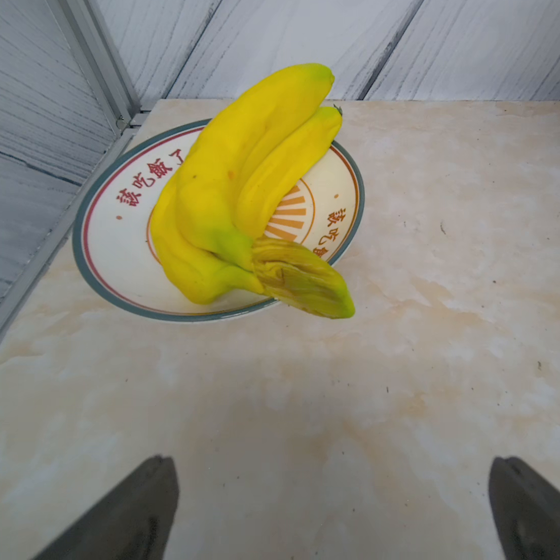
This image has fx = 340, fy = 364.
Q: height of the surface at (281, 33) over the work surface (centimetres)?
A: 5.0 centimeters
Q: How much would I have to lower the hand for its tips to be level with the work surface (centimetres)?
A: 7.5 centimeters
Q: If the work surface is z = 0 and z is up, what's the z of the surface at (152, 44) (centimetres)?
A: 4.0 centimeters
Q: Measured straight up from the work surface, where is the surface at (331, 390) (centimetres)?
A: 0.0 centimeters
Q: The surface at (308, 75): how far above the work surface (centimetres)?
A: 7.8 centimeters
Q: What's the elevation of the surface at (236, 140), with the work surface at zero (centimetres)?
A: 6.8 centimeters
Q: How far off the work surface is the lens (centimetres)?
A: 18.1 centimeters
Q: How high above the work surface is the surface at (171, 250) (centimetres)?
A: 4.2 centimeters
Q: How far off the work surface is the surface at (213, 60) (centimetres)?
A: 2.7 centimeters
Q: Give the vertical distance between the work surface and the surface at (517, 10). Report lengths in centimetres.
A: 6.9 centimeters
